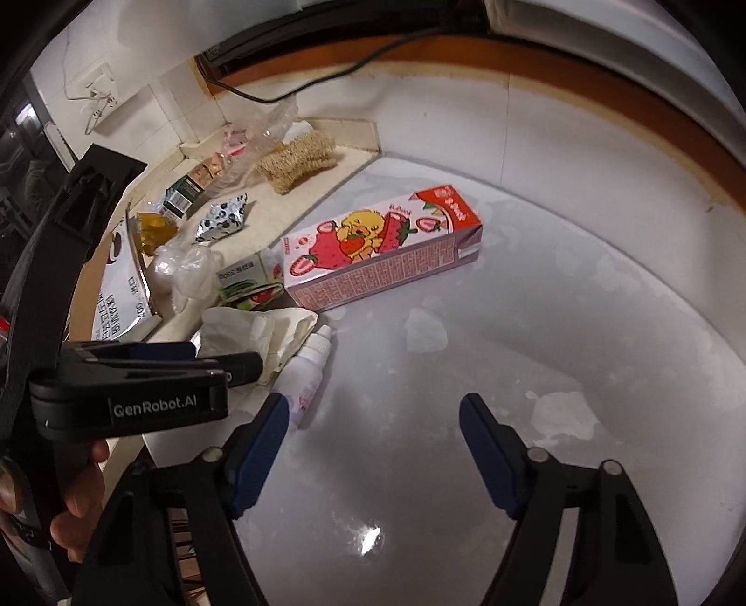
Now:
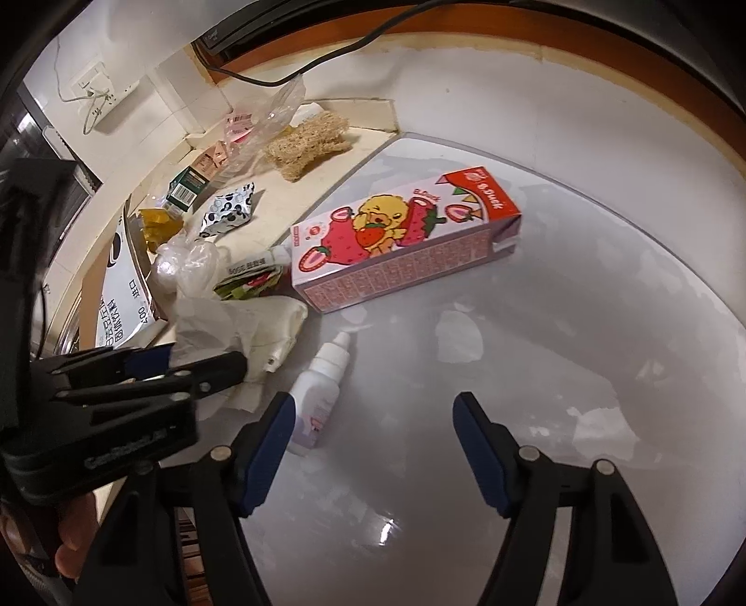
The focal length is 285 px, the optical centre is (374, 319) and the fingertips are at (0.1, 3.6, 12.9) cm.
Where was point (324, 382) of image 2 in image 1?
[310, 366]
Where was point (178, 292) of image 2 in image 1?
[174, 291]
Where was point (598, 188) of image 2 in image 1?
[560, 202]
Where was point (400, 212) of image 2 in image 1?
[377, 224]
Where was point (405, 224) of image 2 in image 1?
[382, 234]
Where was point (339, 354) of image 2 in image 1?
[323, 343]
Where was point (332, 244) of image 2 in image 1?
[318, 253]
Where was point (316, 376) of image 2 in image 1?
[302, 361]
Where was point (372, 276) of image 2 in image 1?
[353, 280]
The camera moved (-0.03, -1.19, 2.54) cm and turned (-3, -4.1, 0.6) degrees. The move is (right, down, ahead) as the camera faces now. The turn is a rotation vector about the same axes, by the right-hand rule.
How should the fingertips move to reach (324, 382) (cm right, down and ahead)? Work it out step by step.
Same point in image 1: (310, 366)
Lens distortion: small
With the camera's turn undone = (310, 366) rotated by (3, 4.1, -0.6) degrees = (332, 351)
Shift in y = 351 - 382 = -31 px
Pixels from centre = 351 - 319 = 32 px
Depth = (focal length * move down - pixels from centre * move ahead) / shift = (285 * (-1.19) - 32 * 2.54) / (-31) = (-339.15 - 81.28) / (-31) = -420.43 / (-31) = 13.6 cm
Right of the camera = (x - centre x) * depth / focal length = (324 - 374) * 13.6 / 285 = -2.4 cm
Down from the camera = (y - centre y) * depth / focal length = (382 - 319) * 13.6 / 285 = 3.0 cm
Offset = (right, down, depth) - fingertips = (-2.4, 3.0, 13.6) - (0.1, 3.6, 12.9) = (-2.5, -0.6, 0.7) cm
Between the fingers? maybe
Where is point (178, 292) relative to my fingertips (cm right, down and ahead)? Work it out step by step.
Same point in image 1: (174, 291)
Lens distortion: too large to triangulate
Depth by eye ~ 21.8 cm
Right of the camera ~ -18.1 cm
Down from the camera ~ -2.5 cm
Offset = (right, down, depth) - fingertips = (-18.1, -2.5, 21.8) - (0.1, 3.6, 12.9) = (-18.2, -6.1, 8.9) cm
Between the fingers? no
